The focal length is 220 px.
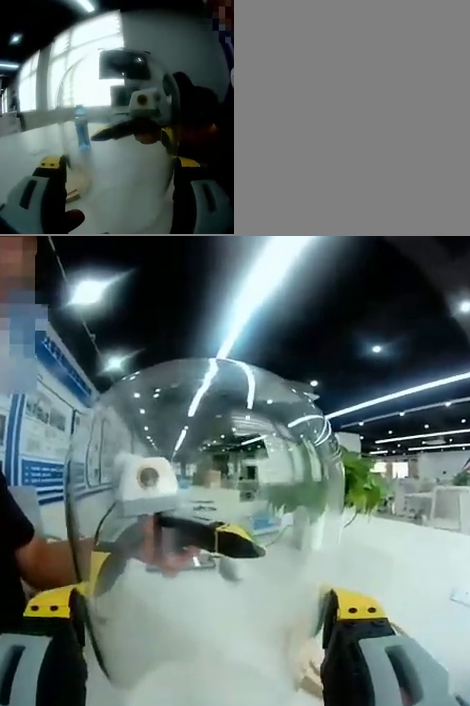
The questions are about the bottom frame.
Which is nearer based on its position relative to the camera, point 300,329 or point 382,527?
point 382,527

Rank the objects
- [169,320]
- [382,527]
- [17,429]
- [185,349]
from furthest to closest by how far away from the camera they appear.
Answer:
[185,349], [169,320], [17,429], [382,527]

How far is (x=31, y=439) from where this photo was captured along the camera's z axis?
1.396 m

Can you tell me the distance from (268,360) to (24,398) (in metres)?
3.163

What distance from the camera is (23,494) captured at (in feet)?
3.192

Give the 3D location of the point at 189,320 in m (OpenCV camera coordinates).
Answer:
(-0.475, -1.835, 2.245)

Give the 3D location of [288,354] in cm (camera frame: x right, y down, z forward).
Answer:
(82.9, -169.4, 292.2)

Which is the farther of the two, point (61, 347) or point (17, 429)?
point (61, 347)

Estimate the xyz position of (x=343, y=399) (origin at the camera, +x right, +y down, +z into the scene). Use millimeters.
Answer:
(2185, -1418, 3932)

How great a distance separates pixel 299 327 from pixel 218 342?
108.8cm

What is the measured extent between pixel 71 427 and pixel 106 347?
1.295 metres

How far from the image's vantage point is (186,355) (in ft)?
9.777

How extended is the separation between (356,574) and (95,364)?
3.835 m

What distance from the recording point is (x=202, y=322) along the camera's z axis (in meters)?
2.300

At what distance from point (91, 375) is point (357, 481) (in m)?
3.769

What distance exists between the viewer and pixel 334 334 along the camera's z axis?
2319 millimetres

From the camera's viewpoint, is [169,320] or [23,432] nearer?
[23,432]

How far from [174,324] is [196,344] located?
464 millimetres

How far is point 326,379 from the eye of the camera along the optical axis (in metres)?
3.414

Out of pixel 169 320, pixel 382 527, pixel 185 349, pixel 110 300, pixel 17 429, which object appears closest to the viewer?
pixel 382 527

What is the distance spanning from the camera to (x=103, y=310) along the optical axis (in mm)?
1827

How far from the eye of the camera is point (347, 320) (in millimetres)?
2006

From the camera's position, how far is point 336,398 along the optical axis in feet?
12.998
